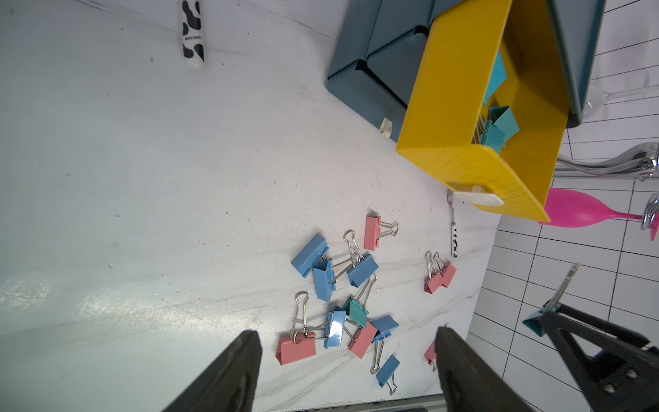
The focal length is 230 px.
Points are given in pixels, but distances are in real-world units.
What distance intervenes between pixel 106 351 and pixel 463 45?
0.36m

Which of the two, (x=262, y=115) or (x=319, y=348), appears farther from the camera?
(x=319, y=348)

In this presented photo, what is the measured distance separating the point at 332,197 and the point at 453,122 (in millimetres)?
207

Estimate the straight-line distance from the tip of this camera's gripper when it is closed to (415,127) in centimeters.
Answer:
13.8

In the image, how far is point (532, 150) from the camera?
10.55 inches

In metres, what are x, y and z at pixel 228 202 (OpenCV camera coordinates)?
(-0.121, -0.005, 0.249)

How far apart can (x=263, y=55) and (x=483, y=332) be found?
2.894 ft

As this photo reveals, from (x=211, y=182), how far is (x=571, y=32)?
33.1 cm

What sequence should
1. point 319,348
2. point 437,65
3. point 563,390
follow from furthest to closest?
point 563,390 > point 319,348 > point 437,65

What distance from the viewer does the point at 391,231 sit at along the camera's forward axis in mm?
418

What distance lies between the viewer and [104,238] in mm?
194

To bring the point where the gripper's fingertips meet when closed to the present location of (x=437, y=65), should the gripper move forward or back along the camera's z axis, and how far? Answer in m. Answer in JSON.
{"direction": "forward", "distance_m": 0.071}

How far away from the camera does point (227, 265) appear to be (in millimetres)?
256

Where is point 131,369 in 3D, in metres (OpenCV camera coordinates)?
(-0.195, 0.142, 0.215)

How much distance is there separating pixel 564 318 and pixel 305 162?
0.31 metres

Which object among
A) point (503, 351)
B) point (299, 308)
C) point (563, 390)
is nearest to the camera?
point (299, 308)

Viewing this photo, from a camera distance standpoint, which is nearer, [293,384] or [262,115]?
[262,115]

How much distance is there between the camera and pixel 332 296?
1.161 ft

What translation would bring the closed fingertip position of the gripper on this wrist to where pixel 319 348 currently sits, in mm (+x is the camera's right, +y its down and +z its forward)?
(-32, 149, 254)

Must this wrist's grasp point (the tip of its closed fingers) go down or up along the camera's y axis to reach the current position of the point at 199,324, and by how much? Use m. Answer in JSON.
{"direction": "down", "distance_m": 0.067}

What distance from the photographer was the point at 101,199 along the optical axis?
7.48 inches

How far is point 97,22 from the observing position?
0.18 metres

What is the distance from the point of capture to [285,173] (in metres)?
0.28

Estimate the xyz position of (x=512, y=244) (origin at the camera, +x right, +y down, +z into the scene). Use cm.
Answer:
(56.0, 11.4, 75.5)

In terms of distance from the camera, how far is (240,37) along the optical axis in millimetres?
238

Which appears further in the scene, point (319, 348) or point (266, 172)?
point (319, 348)

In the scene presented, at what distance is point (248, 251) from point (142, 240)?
0.10 meters
